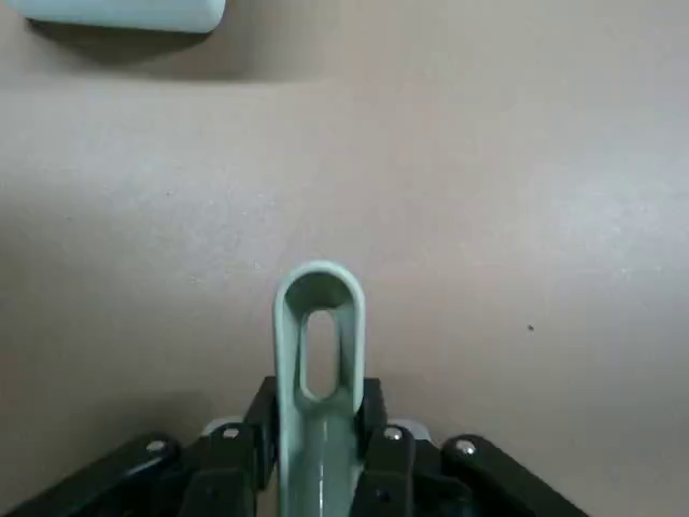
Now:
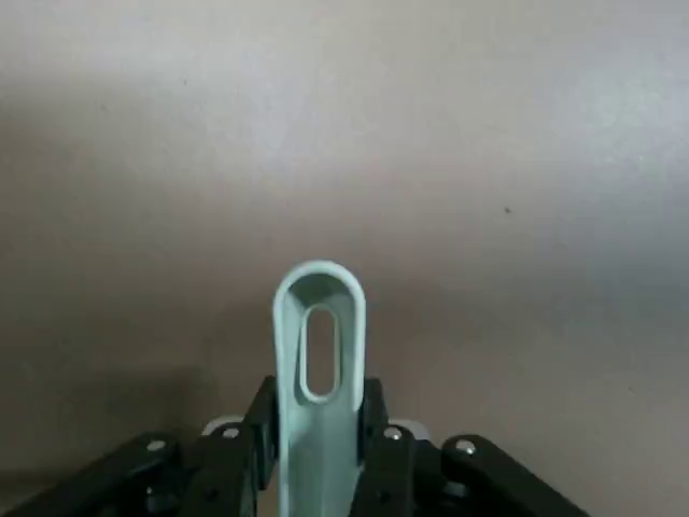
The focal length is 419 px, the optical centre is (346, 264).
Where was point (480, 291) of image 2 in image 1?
[513, 424]
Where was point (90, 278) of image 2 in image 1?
[25, 429]
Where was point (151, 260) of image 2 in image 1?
[110, 401]
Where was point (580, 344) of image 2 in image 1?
[638, 486]
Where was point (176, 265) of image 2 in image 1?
[142, 407]
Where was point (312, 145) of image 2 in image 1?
[311, 260]
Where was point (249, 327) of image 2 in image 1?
hidden
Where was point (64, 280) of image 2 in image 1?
out of view
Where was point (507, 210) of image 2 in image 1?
[530, 327]
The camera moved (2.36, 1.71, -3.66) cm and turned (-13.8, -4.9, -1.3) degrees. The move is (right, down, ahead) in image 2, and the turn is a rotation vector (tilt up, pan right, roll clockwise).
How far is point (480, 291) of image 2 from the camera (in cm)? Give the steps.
Same point in image 1: (513, 424)
Lens distortion: small
With the camera's turn undone = (513, 424) rotated by (13.8, 4.9, 1.3) degrees = (542, 324)
Parallax in x = 542 - 480 = 62 px
Pixels from centre = 542 - 346 = 196 px
Depth = (focal length × move right - pixels from centre × move ahead) / parallax = (419 × 2.36 - 196 × (-3.66)) / 62 = (988.84 - (-717.36)) / 62 = 1706.2 / 62 = 27.5 cm
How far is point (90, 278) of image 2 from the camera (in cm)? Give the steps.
Same point in image 1: (25, 429)
Lens distortion: small
With the camera's turn undone = (25, 429) rotated by (13.8, 4.9, 1.3) degrees = (92, 309)
Parallax in y = 309 - 278 = 31 px
Pixels from centre = 309 - 264 = 45 px
Depth = (focal length × move down - pixels from centre × move ahead) / parallax = (419 × 1.71 - 45 × (-3.66)) / 31 = (716.49 - (-164.7)) / 31 = 881.19 / 31 = 28.4 cm
